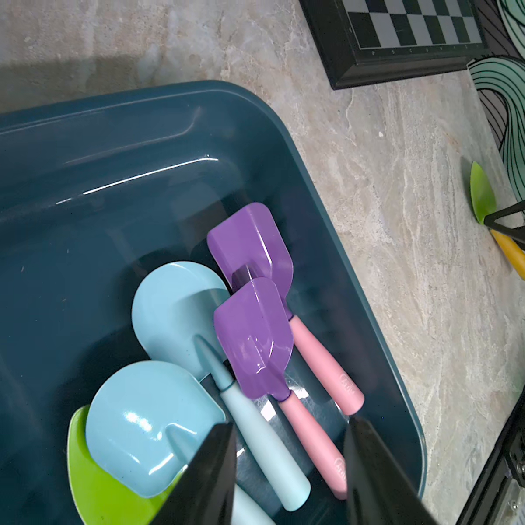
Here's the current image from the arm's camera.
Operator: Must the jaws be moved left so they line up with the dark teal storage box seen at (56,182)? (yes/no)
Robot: Yes.
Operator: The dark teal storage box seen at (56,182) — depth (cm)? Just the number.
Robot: 19.3
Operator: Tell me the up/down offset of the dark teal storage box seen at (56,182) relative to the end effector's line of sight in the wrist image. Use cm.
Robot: 4.7 up
